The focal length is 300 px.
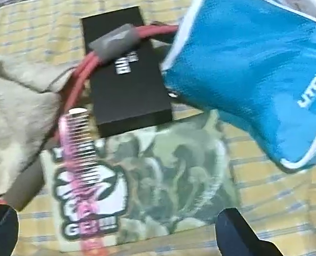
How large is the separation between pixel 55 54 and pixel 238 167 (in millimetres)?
326

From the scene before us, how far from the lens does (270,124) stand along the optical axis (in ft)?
1.100

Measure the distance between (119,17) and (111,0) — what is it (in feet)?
0.505

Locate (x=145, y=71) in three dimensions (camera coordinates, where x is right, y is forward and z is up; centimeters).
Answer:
(-1.3, 34.1, 6.5)

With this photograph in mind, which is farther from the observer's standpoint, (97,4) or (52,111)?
(97,4)

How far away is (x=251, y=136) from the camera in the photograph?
1.197 feet

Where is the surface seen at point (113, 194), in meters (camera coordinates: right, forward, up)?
(-0.047, 0.314, -0.072)

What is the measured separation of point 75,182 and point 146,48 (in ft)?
0.591

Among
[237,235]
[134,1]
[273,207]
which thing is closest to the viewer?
[237,235]

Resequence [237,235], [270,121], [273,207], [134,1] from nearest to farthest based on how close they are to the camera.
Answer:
[237,235] → [273,207] → [270,121] → [134,1]

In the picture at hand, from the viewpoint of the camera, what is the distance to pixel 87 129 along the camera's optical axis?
1.070 ft

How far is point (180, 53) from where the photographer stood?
36.7cm

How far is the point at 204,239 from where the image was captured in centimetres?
26.7

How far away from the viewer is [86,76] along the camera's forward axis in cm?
33.3

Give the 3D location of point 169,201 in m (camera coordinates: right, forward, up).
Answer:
(0.013, 0.313, -0.078)

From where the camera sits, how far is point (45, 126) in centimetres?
32.0

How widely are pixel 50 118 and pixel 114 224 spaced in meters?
0.137

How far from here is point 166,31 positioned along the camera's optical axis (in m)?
0.364

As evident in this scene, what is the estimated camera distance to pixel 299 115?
0.323 metres

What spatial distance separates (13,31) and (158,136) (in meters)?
0.371

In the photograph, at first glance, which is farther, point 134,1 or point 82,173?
point 134,1

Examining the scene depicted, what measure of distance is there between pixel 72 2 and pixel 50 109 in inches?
11.36

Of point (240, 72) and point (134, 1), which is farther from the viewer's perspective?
point (134, 1)
